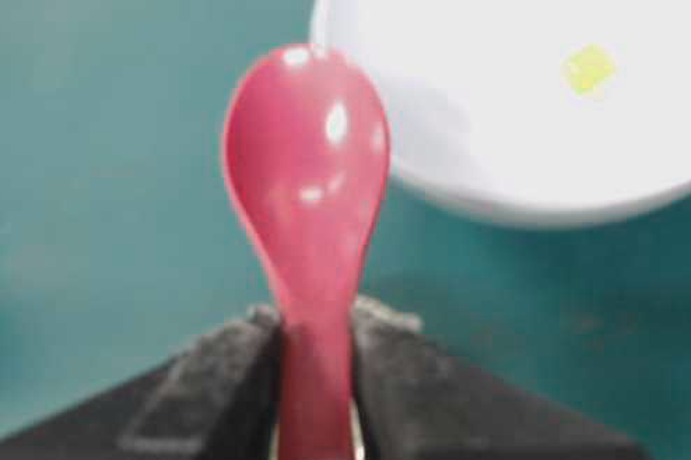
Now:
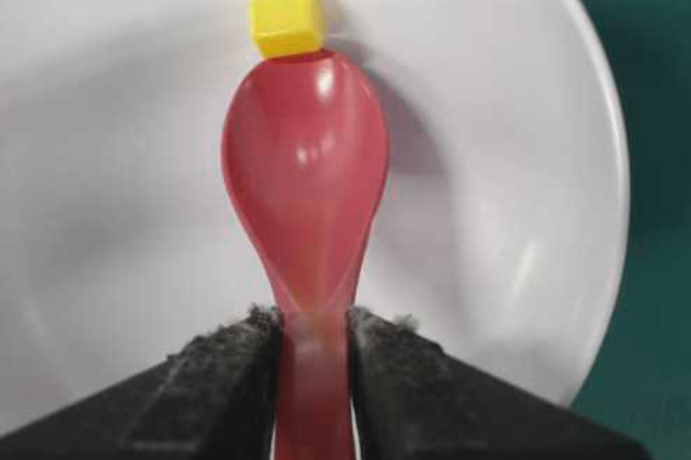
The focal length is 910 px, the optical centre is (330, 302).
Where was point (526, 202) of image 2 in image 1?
out of view
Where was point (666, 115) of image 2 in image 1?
out of view
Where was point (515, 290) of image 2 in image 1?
out of view
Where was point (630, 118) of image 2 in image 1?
out of view
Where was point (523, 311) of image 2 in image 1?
out of view
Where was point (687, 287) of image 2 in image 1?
out of view
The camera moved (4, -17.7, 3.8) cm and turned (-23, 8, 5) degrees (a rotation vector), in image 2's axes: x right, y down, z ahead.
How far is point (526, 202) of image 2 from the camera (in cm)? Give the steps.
Match in image 1: out of view, so can't triangulate
Depth ≈ 20.2 cm
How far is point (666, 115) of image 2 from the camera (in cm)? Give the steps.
Match in image 1: out of view, so can't triangulate
Depth ≈ 23.9 cm
